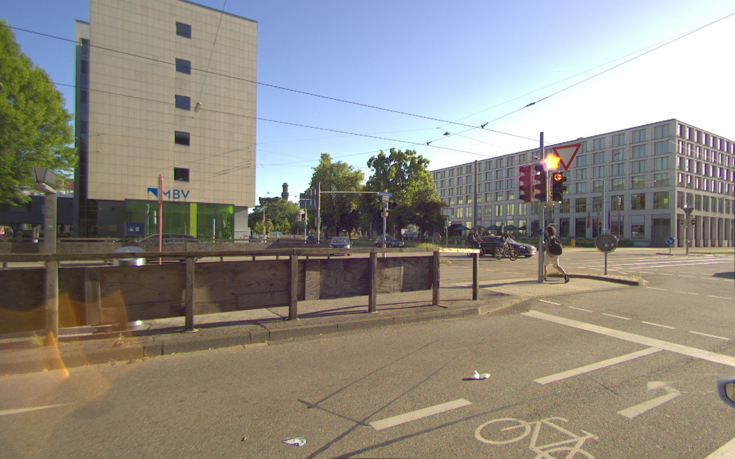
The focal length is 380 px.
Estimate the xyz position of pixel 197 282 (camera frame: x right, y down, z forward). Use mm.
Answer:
(-2354, 654, 5146)

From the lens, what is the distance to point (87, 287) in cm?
452

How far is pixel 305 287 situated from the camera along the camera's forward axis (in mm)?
5907

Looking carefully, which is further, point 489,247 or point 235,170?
point 235,170

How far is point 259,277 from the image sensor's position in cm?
555

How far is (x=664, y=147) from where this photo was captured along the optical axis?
232 feet

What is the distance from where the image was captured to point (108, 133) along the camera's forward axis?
3280cm

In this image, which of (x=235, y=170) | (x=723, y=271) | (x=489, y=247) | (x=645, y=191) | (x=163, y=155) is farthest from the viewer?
(x=645, y=191)

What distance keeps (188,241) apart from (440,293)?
1219cm

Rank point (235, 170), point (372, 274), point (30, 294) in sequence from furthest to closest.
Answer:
point (235, 170) > point (372, 274) > point (30, 294)

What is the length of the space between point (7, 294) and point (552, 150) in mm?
12045

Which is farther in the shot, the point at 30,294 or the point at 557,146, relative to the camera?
the point at 557,146

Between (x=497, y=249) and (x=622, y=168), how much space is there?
70087 mm

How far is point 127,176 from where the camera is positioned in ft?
110

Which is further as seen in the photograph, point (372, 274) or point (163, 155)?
point (163, 155)

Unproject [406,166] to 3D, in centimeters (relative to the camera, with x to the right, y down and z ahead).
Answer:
(647, -1130, 6727)

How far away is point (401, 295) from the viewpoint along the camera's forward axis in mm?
8198

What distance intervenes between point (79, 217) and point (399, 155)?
4617 cm

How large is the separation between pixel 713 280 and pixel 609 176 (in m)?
78.4

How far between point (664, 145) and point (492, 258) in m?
71.0

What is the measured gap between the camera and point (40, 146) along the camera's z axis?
78.8 ft

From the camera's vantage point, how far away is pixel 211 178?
122 ft

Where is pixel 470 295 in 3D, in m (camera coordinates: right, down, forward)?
(2.18, 1.33, 8.22)
